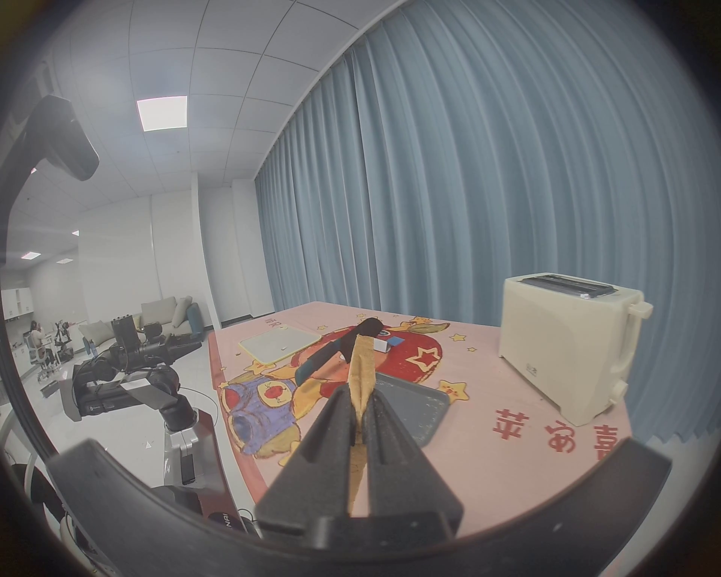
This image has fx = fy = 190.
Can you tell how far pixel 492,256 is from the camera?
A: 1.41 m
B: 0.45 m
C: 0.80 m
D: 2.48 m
C: 0.80 m
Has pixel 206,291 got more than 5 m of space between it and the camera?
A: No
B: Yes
A: No
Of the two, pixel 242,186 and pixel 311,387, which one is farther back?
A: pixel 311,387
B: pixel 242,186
B: pixel 242,186
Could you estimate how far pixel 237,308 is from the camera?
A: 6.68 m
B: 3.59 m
B: 3.59 m
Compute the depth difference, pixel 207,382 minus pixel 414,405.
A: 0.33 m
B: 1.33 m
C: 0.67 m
B: 1.33 m
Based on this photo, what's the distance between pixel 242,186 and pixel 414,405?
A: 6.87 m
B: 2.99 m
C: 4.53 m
C: 4.53 m
